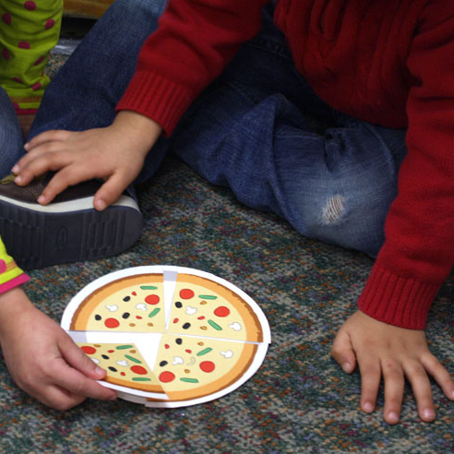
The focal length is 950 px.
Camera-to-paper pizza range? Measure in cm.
95.1
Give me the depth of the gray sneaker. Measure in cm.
99.4
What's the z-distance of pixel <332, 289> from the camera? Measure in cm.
102.3
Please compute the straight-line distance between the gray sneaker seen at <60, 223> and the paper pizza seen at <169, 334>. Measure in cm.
16.4
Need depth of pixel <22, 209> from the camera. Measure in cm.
97.2
